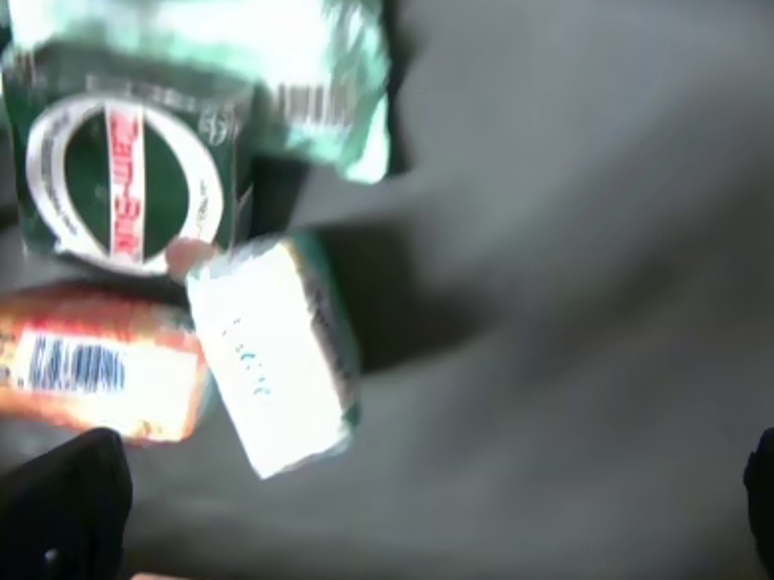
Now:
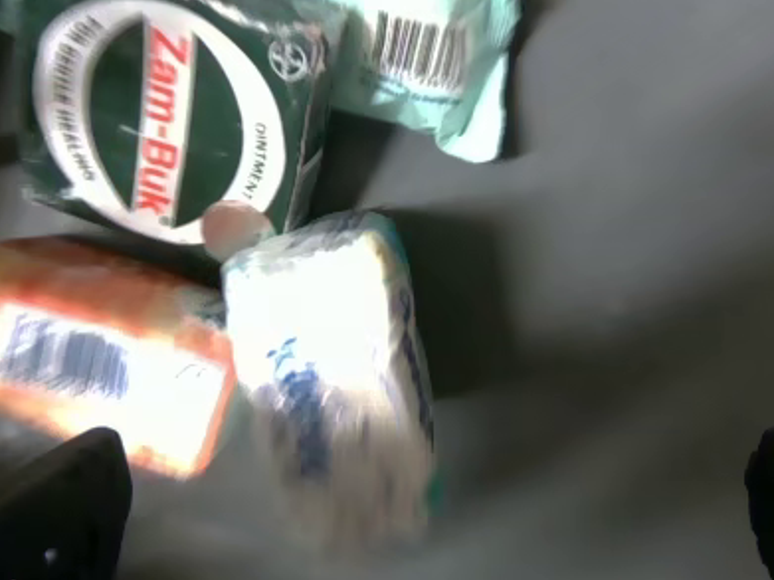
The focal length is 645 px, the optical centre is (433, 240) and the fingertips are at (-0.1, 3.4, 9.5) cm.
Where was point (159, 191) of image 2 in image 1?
[129, 236]
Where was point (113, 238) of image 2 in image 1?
[97, 278]
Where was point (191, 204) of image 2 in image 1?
[154, 243]
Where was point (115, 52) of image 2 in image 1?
[82, 138]
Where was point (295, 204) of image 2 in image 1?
[236, 232]
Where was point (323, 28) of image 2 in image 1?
[235, 104]
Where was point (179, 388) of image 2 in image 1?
[163, 376]
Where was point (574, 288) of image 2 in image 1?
[466, 268]
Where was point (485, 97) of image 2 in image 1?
[373, 130]
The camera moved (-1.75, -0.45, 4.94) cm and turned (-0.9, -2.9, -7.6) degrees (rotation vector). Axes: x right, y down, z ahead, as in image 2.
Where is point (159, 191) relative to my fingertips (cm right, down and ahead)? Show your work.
In image 1: (129, 236)
Lens distortion: small, but the shift is too small to rely on once the turn is undone
Depth by eye ≈ 14.6 cm
Right of the camera = (x − centre x) × depth ÷ focal length = (159 − 433) × 14.6 ÷ 645 = -6.2 cm
Down from the camera = (y − centre y) × depth ÷ focal length = (191 − 240) × 14.6 ÷ 645 = -1.1 cm
Offset = (right, down, depth) − fingertips = (-6.2, -1.1, 14.6) − (-0.1, 3.4, 9.5) = (-6.1, -4.5, 5.1) cm
Between the fingers? no
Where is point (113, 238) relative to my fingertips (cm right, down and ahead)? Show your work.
In image 1: (97, 278)
Lens distortion: small, but the shift is too small to rely on once the turn is undone
Depth by eye ≈ 16.9 cm
Right of the camera = (x − centre x) × depth ÷ focal length = (113 − 433) × 16.9 ÷ 645 = -8.4 cm
Down from the camera = (y − centre y) × depth ÷ focal length = (238 − 240) × 16.9 ÷ 645 = -0.1 cm
Offset = (right, down, depth) − fingertips = (-8.4, -0.1, 16.9) − (-0.1, 3.4, 9.5) = (-8.3, -3.5, 7.4) cm
Between the fingers? no
